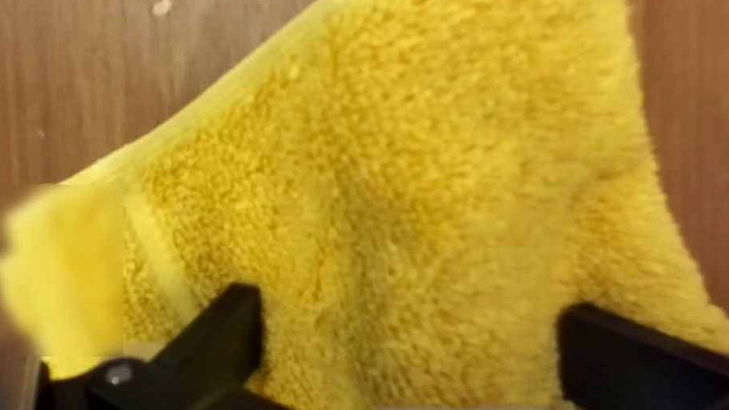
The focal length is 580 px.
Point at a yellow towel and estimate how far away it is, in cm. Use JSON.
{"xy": [402, 177], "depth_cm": 13.4}
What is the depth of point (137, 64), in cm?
15.8
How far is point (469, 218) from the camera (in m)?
0.13
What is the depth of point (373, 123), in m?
0.13
